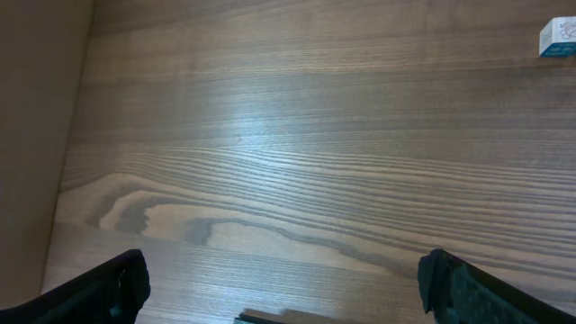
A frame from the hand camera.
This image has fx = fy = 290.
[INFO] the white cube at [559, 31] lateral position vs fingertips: right by 30.1 cm
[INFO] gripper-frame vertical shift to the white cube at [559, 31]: up by 6.1 cm
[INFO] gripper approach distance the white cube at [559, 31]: 28.4 cm
